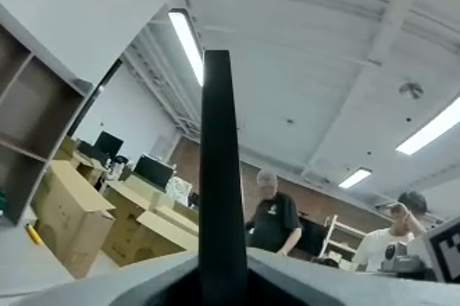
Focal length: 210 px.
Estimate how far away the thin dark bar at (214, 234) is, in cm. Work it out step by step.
True size ≈ 1.7 cm
Edge pixels: (199, 235), (243, 233)
Size in the image = √((243 − 199)² + (235 − 233)²) = 44 px
Distance from the camera = focal length × true size / size in the image = 210 × 1.7 / 44 = 8.1 cm
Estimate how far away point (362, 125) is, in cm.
255.2
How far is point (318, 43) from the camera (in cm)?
183.4
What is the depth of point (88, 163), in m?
2.62
